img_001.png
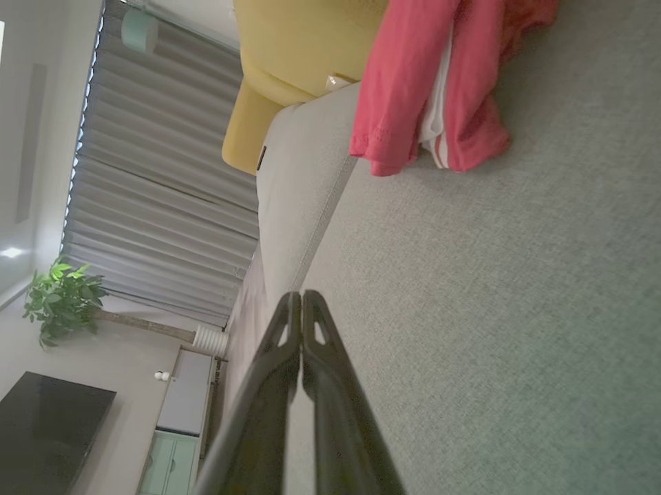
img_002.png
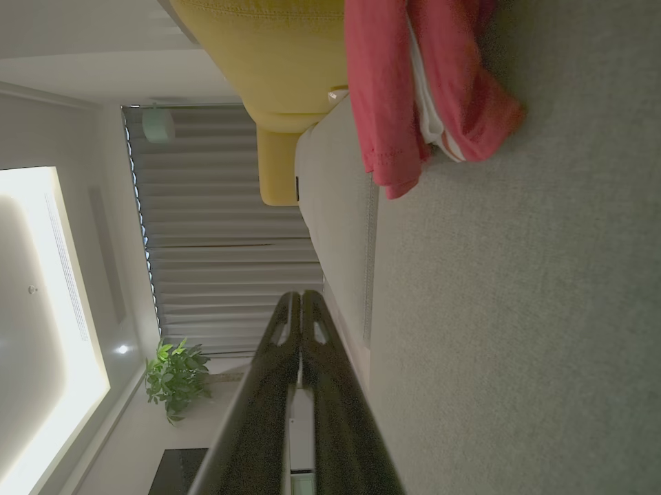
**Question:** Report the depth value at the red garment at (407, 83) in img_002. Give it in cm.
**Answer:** 17.9

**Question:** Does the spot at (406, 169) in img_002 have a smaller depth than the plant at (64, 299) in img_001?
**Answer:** yes

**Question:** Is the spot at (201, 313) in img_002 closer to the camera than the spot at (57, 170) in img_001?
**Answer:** no

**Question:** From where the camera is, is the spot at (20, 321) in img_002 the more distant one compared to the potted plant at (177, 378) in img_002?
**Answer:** no

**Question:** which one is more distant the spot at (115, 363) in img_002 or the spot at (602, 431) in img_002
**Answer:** spot at (115, 363) in img_002

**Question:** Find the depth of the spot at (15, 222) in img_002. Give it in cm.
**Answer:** 233.9

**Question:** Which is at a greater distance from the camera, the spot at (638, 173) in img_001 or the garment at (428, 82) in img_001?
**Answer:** garment at (428, 82) in img_001

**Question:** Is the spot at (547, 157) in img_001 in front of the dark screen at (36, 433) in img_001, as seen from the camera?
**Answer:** yes

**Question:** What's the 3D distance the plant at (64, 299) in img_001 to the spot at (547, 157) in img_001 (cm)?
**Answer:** 371.9

